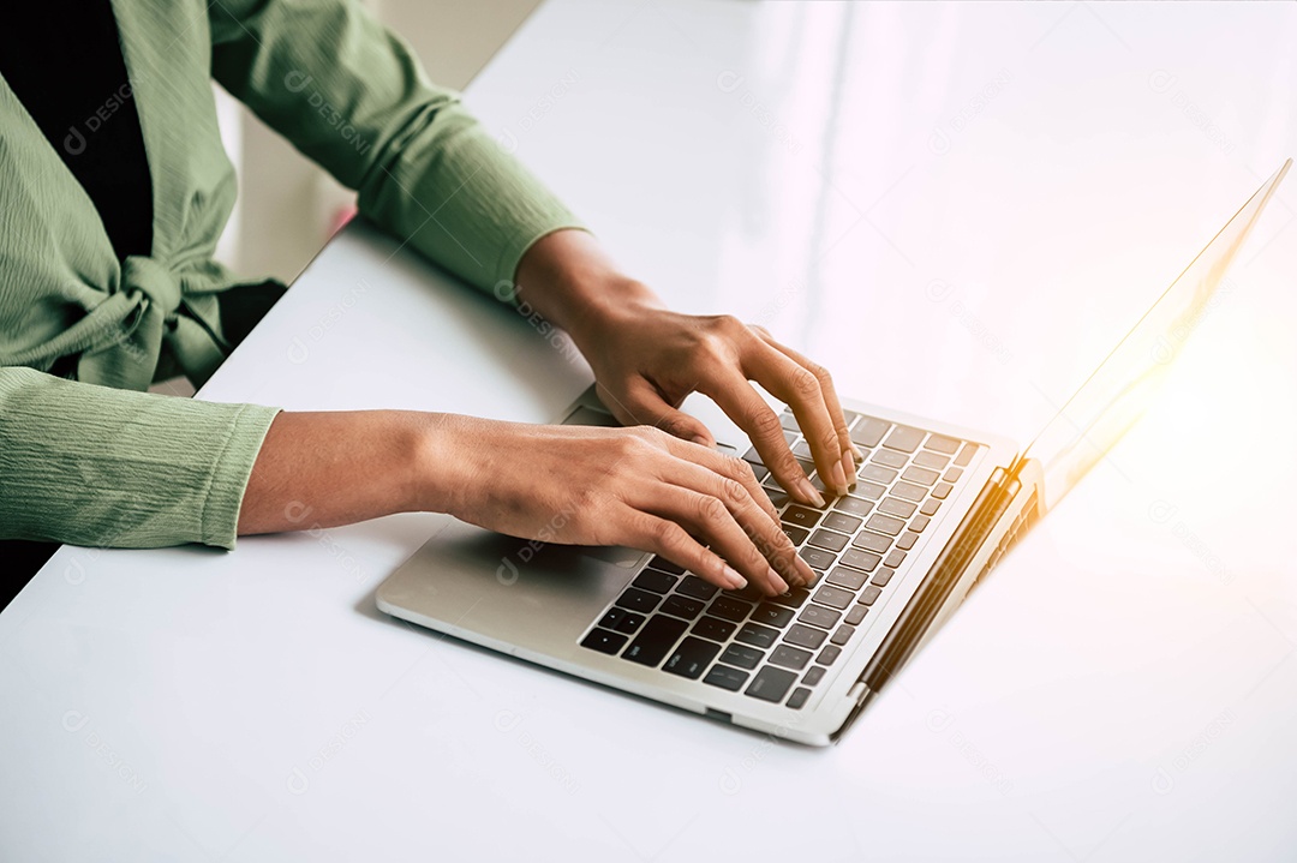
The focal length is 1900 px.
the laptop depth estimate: 86.0 centimetres.
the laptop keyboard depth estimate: 80.6 centimetres.
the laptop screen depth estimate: 86.3 centimetres.
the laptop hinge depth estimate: 83.6 centimetres.
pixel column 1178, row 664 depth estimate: 78.6 centimetres.
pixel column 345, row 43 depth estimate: 109.7 centimetres.
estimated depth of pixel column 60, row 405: 84.4 centimetres.
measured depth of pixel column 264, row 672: 77.6 centimetres.
